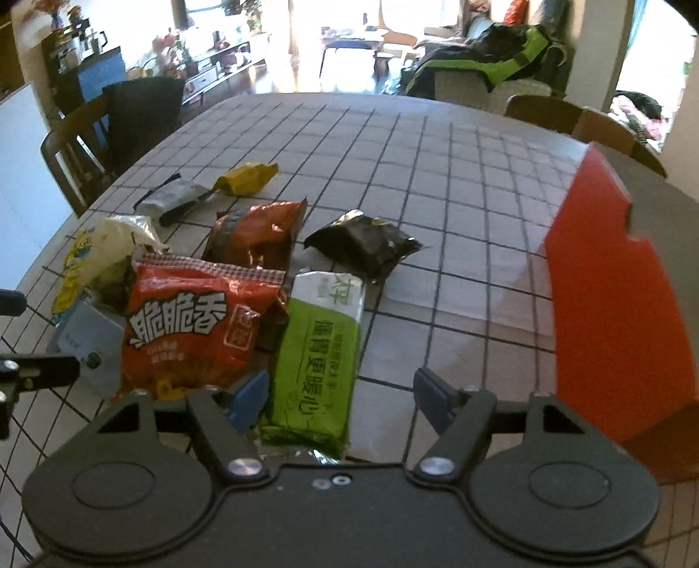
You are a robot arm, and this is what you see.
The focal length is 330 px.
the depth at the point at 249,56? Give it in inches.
Approx. 115.3 inches.
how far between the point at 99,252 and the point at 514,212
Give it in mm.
Approx. 375 millimetres.
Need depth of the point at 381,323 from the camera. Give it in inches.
Approx. 8.3 inches.
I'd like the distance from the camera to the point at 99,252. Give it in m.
Approx. 0.204 metres.
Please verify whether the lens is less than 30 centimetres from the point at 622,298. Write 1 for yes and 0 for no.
1
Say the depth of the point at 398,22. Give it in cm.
Approx. 313.0 centimetres.
